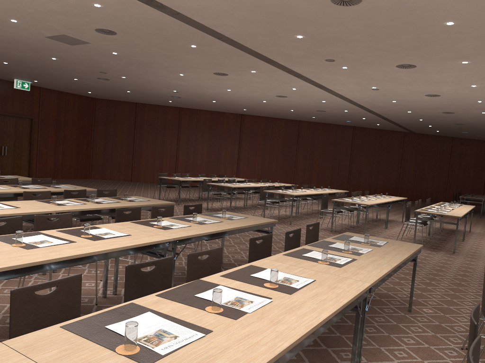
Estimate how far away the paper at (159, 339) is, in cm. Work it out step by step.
Edge pixels: (105, 326), (204, 335)
Real size ~ 48.1 cm
Apparent size = sqrt((204 - 105)**2 + (335 - 326)**2) = 99 px
Focal length ~ 420 px
Distance = focal length * real size / apparent size = 420 * 48.1 / 99 = 204.1 cm
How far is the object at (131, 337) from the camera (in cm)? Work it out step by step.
Edge pixels: (131, 320), (130, 351)
Real size ~ 13.4 cm
Apparent size = sqrt((131 - 130)**2 + (351 - 320)**2) = 31 px
Distance = focal length * real size / apparent size = 420 * 13.4 / 31 = 181.5 cm
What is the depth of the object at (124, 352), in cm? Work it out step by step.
Edge pixels: (115, 349), (139, 351)
Real size ~ 10.4 cm
Apparent size = sqrt((139 - 115)**2 + (351 - 349)**2) = 24 px
Distance = focal length * real size / apparent size = 420 * 10.4 / 24 = 182.0 cm
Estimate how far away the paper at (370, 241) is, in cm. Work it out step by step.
Edge pixels: (350, 238), (385, 244)
Real size ~ 42.8 cm
Apparent size = sqrt((385 - 350)**2 + (244 - 238)**2) = 36 px
Distance = focal length * real size / apparent size = 420 * 42.8 / 36 = 499.3 cm
